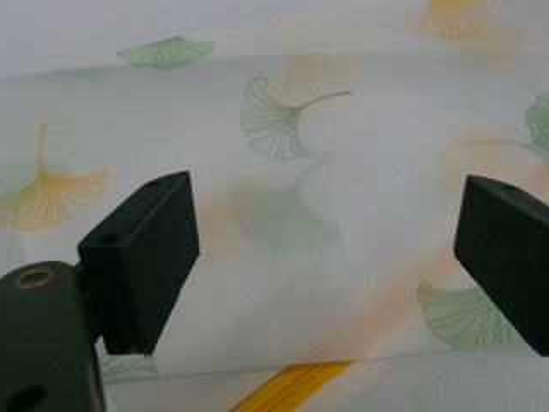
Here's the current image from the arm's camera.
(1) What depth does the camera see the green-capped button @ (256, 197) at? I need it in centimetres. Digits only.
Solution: No green-capped button in this image
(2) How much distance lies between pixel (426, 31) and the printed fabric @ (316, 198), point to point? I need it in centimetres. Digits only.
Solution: 16.3
